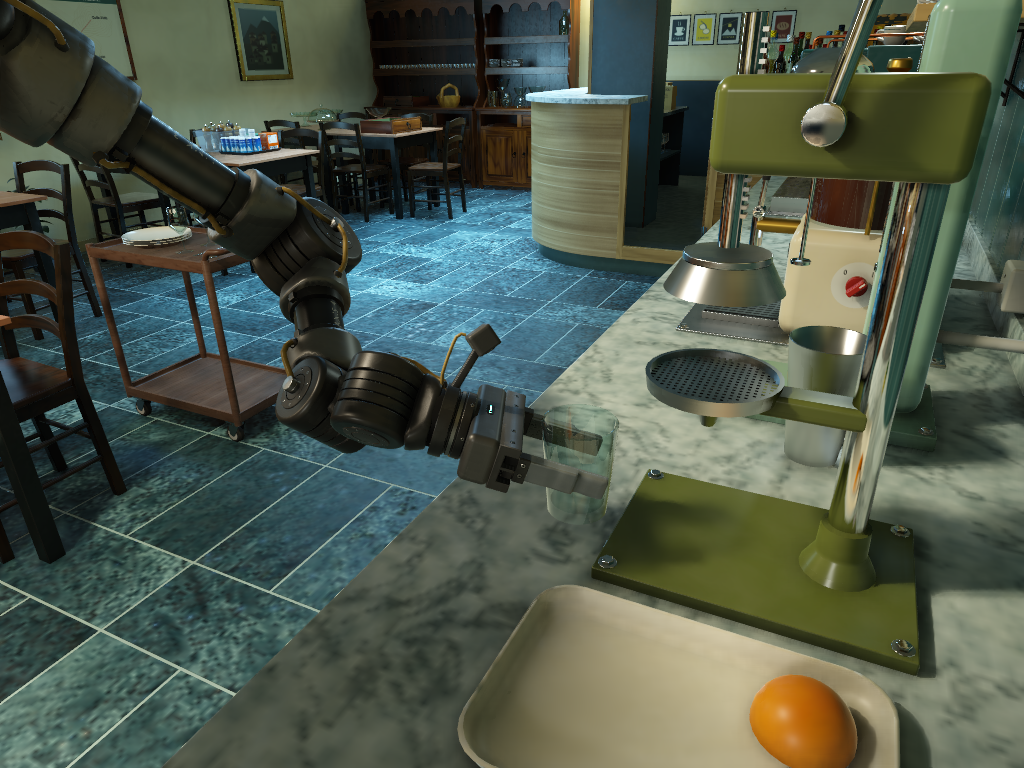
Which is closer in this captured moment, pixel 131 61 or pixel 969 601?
pixel 969 601

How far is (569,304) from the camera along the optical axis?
420.0 centimetres

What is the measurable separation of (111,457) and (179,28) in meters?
5.21

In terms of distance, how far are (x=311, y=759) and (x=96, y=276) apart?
8.884ft

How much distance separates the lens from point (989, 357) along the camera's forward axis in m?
1.11

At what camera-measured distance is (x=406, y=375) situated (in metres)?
0.62

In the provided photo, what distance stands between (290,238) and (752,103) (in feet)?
1.67

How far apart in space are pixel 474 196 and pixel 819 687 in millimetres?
7524

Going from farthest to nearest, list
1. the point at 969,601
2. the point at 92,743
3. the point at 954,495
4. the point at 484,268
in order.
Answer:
the point at 484,268 → the point at 92,743 → the point at 954,495 → the point at 969,601

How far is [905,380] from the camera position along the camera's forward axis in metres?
0.86

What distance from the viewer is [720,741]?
1.603ft

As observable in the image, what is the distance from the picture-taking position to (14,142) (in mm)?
5025

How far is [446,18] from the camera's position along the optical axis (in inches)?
312.38

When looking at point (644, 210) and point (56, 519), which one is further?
point (644, 210)

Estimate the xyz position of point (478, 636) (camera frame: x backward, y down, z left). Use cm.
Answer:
(-58.7, 21.4, 2.8)

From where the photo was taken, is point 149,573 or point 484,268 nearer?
point 149,573

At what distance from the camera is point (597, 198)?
462.3 centimetres

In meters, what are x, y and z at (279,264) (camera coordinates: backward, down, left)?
(-0.788, -0.136, 0.265)

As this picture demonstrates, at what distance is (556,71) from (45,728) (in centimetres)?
725.2

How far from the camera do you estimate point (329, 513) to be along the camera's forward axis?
2.28 m

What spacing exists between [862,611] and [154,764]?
150.8 centimetres

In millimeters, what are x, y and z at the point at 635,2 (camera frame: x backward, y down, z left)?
(-4600, -2535, -821)

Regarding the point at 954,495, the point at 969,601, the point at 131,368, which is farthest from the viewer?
the point at 131,368
